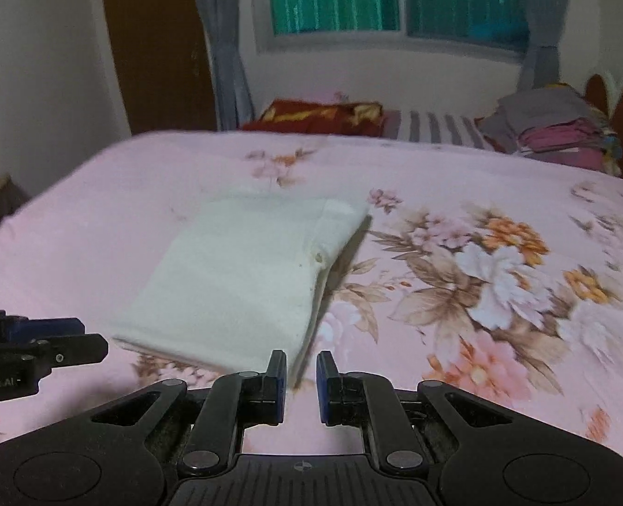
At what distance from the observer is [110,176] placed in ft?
2.064

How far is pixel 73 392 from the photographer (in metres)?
0.237

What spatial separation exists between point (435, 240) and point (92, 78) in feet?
9.006

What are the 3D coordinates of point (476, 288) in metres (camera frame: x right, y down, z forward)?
(0.161, 0.033, 0.310)

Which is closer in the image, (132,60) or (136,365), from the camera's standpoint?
(136,365)

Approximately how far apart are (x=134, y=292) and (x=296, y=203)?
20.8 cm

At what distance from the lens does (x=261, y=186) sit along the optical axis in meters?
0.522

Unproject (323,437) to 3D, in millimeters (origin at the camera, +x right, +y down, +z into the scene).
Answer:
(8, 121, 205)

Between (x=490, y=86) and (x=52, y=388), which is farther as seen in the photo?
(x=490, y=86)

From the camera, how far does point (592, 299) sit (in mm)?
281

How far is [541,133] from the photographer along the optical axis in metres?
1.171

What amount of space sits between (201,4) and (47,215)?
1.777 meters

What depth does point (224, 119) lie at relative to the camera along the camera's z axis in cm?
201.0

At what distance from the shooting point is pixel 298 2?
170.7 cm

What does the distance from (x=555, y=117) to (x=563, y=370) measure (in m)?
1.465

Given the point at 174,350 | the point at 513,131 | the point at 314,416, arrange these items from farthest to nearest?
the point at 513,131 > the point at 174,350 > the point at 314,416

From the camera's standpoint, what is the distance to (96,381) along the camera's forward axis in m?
0.248
